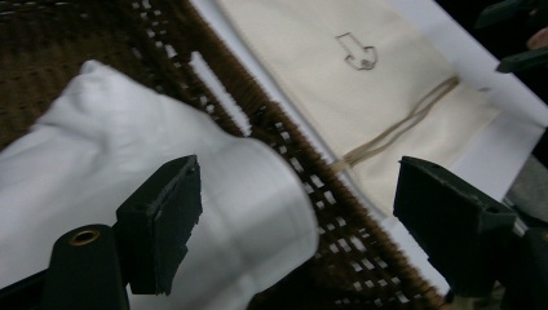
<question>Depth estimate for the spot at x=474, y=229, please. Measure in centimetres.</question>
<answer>~6.7 centimetres</answer>
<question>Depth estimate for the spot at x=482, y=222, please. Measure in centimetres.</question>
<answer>~6.5 centimetres</answer>
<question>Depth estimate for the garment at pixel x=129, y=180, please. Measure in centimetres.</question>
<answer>~13.9 centimetres</answer>
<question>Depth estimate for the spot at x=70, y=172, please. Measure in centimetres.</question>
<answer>~13.7 centimetres</answer>
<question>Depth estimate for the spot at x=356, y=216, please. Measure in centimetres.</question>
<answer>~15.2 centimetres</answer>
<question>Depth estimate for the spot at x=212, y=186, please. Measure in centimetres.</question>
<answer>~12.8 centimetres</answer>
